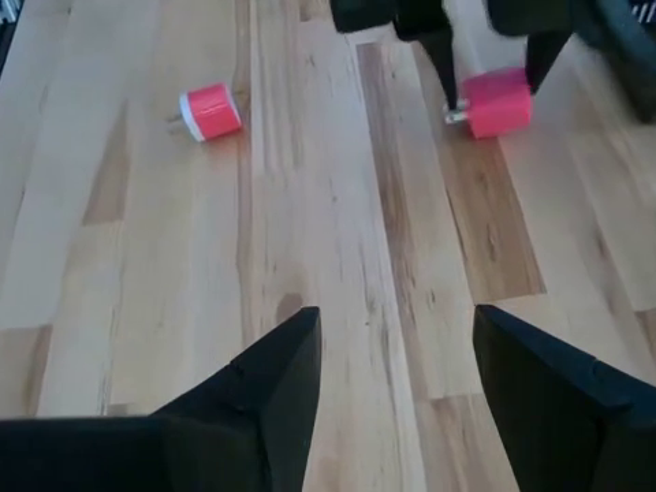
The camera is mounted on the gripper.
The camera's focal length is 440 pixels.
Question: In the camera image, which one lacks the other on its right side: the plug or the block at 495,101?
Answer: The block

Question: Poking the plug so it moves toward the image's vertical centre line: right or left side?
Answer: Left

